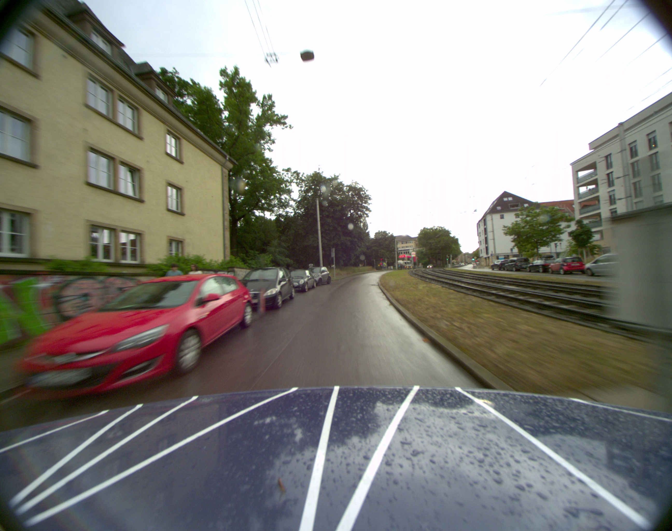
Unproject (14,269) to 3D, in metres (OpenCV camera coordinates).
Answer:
(-12.09, 0.05, 8.82)

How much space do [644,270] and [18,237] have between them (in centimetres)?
1660

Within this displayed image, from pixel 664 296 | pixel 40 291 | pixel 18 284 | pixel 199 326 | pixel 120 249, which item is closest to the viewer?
pixel 664 296

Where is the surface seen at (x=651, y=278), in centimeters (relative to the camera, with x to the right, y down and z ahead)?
(235, 8, 177)

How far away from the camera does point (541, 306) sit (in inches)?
313

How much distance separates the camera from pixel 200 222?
18.7 m

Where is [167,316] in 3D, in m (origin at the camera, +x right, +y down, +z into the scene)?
(-2.68, 0.76, 3.73)

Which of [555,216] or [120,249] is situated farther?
[555,216]

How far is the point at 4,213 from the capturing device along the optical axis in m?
8.88

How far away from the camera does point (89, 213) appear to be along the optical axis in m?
11.4

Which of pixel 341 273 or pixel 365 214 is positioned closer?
pixel 341 273

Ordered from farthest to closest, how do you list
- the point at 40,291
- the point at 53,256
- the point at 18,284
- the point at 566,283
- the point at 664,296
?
the point at 566,283, the point at 53,256, the point at 40,291, the point at 18,284, the point at 664,296

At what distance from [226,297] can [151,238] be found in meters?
12.8

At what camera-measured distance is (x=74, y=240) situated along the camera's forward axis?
10723mm

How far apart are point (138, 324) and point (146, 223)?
14.3 metres

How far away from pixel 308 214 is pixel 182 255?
25.4 m

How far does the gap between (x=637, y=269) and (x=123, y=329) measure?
569 centimetres

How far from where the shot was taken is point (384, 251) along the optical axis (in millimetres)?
76245

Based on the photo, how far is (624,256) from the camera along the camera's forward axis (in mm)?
2041

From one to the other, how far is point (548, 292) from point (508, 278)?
23.1 feet

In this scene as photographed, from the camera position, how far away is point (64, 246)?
1038 centimetres

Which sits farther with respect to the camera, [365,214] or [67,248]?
[365,214]

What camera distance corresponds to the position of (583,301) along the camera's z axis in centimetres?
856
